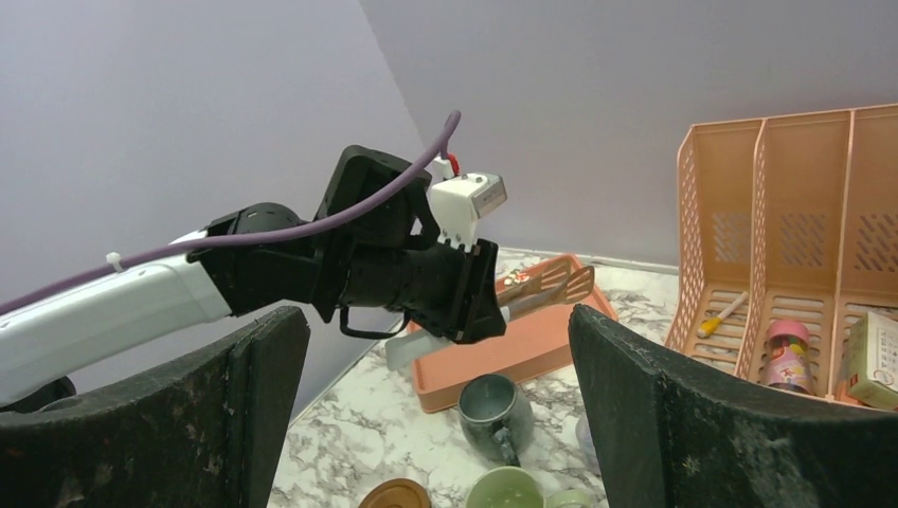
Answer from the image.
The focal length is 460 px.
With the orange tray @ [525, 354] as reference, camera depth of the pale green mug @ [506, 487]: closer.
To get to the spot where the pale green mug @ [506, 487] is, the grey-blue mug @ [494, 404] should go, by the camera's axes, 0.6 centimetres to the right, 6.1 centimetres down and 9.3 centimetres back.
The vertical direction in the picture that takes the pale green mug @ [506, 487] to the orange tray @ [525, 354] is up.
